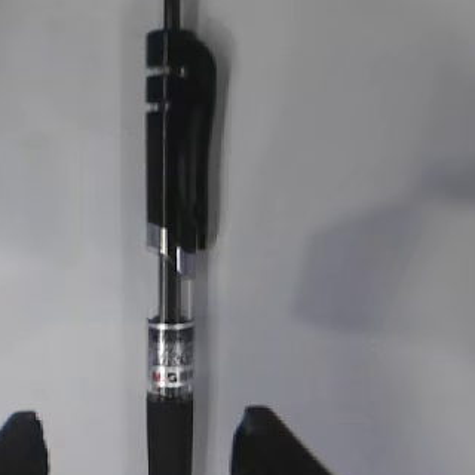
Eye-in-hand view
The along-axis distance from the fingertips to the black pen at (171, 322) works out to 5 centimetres.
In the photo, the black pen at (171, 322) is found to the right of the gripper.
